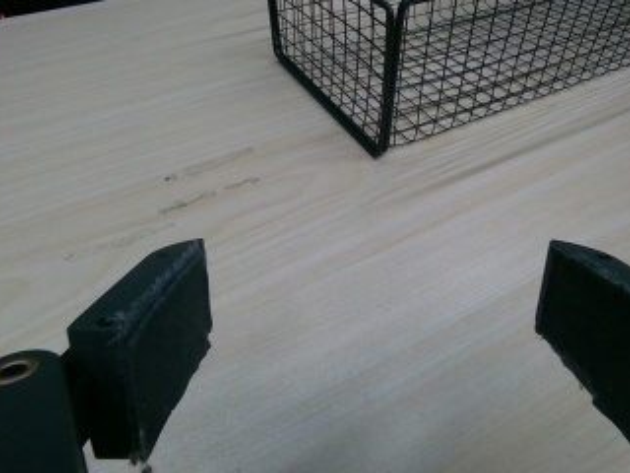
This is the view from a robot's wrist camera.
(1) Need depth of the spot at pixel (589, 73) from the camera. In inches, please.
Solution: about 11.4 in
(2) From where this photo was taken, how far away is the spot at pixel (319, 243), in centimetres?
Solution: about 20.3 cm
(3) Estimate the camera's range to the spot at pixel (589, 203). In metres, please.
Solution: about 0.206 m
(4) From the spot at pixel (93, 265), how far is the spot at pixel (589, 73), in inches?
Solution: about 13.1 in
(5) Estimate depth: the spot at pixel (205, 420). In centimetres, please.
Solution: about 15.2 cm
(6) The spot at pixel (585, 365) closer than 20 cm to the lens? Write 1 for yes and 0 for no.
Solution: 1
